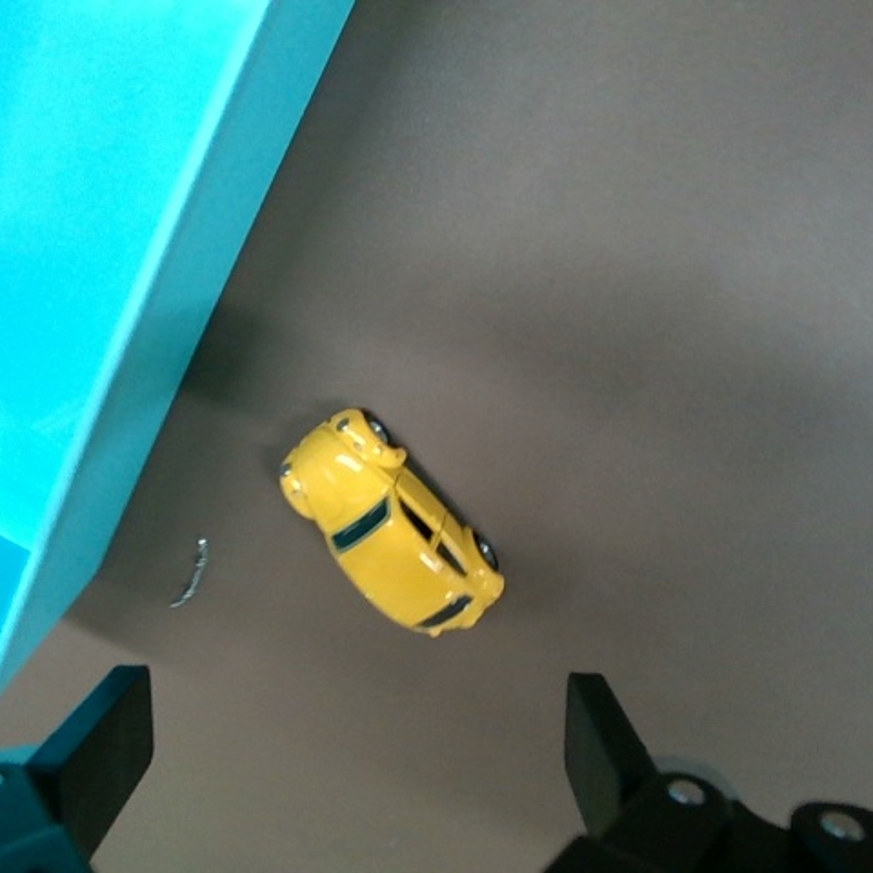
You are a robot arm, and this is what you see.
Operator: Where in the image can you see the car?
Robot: column 393, row 544
